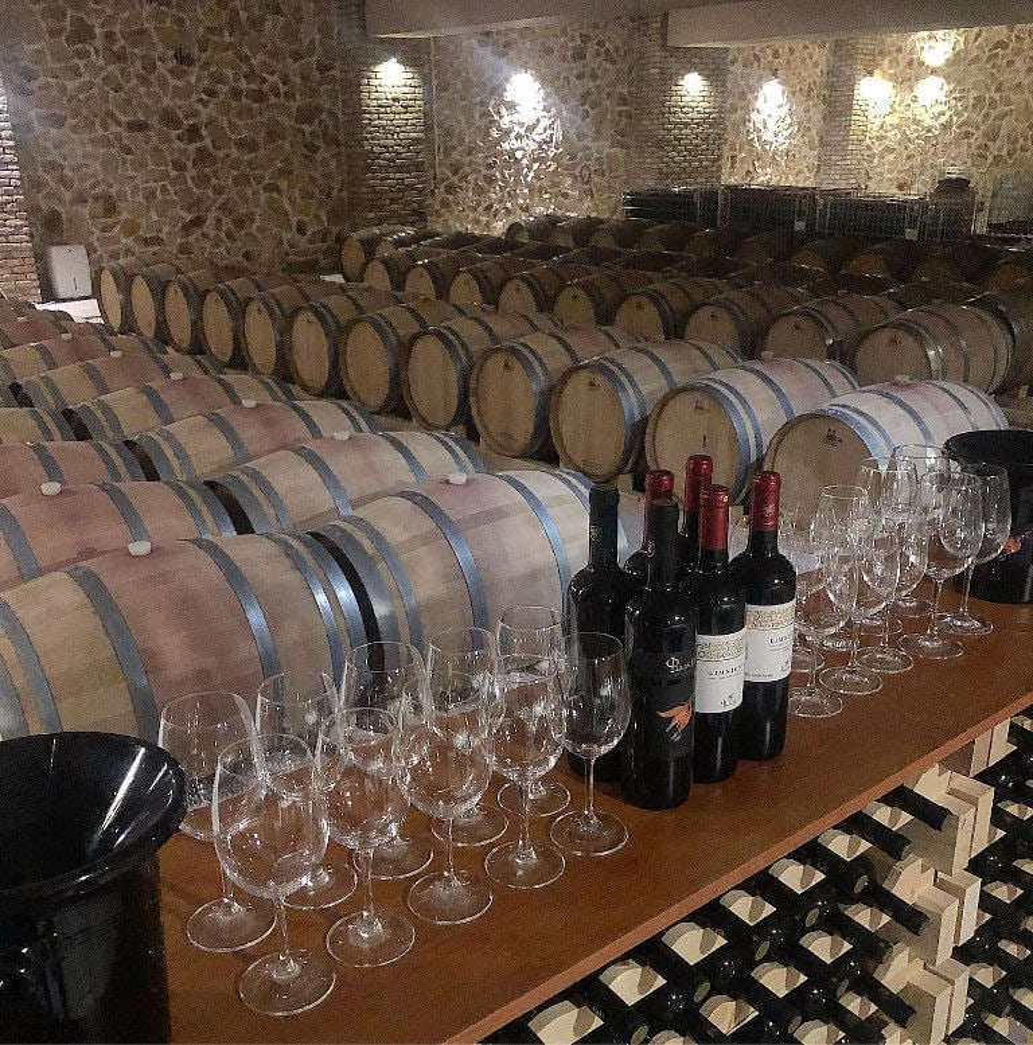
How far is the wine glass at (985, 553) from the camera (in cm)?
207.0
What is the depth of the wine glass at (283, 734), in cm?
134.1
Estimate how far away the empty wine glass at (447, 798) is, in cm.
130.4
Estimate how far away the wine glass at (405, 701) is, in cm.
137.9
